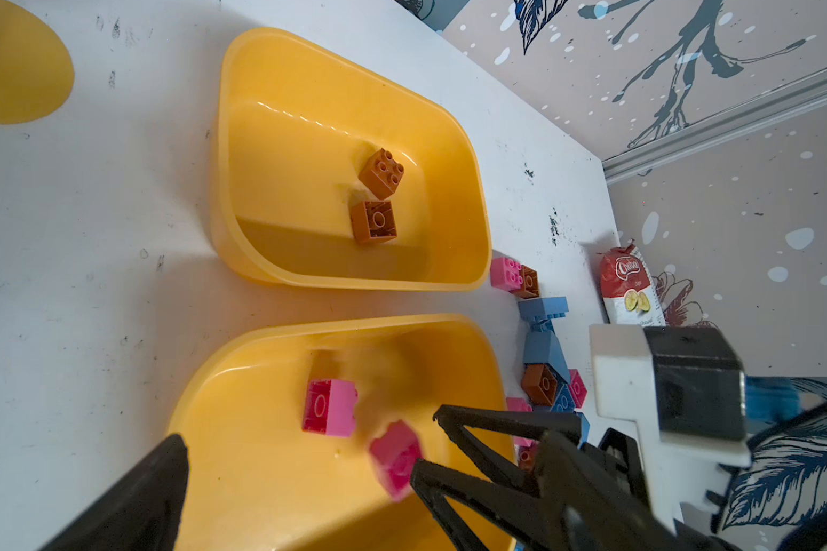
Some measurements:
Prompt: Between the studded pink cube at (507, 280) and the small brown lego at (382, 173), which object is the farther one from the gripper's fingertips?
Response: The studded pink cube.

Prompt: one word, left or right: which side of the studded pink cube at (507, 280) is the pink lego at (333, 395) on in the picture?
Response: Left.

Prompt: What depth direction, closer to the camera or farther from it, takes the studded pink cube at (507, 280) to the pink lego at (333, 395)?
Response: Closer.

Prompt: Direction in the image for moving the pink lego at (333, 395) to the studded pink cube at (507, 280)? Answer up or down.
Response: Up.

